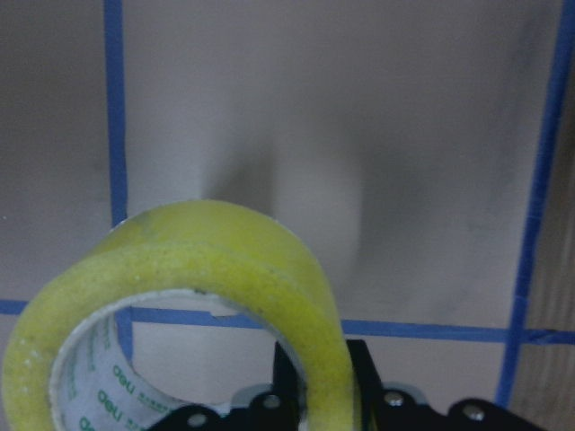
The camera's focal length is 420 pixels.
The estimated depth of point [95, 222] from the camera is 24.8 cm.
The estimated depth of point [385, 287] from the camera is 25.3 cm.
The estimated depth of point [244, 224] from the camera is 14.6 cm.
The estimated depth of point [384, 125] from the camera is 23.2 cm.
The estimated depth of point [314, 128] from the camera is 23.3 cm.
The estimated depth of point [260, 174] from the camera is 23.9 cm.
